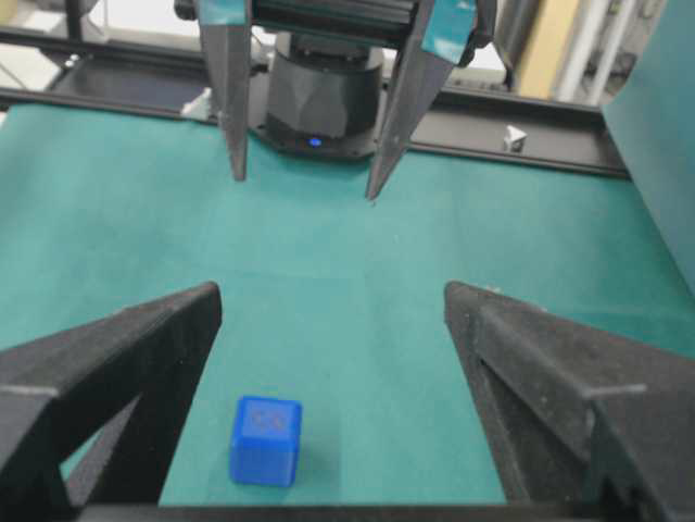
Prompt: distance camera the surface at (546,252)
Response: Its depth is about 25.9 inches.

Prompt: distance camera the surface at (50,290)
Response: Its depth is about 20.2 inches.

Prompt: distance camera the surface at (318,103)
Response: Its depth is about 28.0 inches.

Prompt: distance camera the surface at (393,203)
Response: Its depth is about 26.9 inches.

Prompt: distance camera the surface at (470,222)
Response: Its depth is about 26.6 inches.

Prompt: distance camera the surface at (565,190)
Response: Its depth is about 29.4 inches.

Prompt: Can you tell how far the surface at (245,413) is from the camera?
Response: The depth is 15.5 inches.

